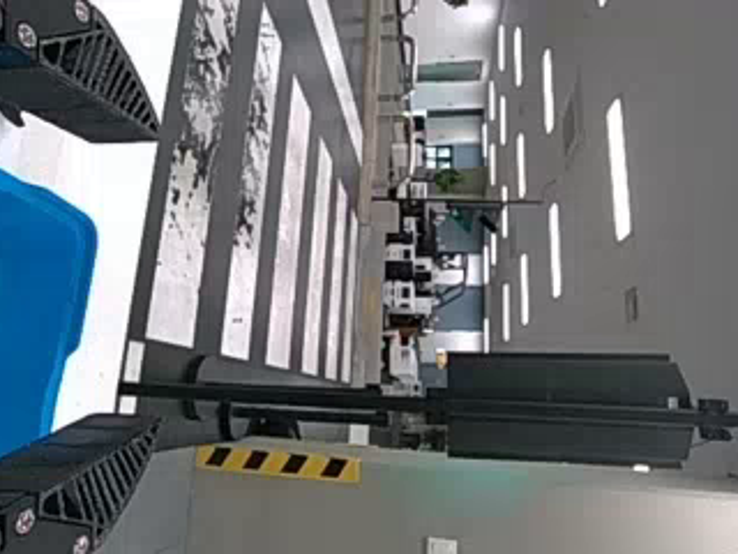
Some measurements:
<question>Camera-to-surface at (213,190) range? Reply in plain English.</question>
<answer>It's 2.52 meters away.</answer>
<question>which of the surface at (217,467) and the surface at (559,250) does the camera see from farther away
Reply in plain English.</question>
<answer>The surface at (559,250) is further away.</answer>
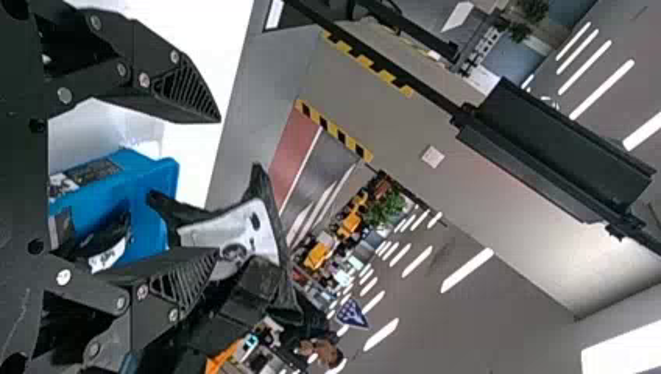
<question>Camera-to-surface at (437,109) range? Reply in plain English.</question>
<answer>It's 2.26 meters away.</answer>
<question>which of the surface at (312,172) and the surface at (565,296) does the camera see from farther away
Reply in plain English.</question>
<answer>The surface at (312,172) is further away.</answer>
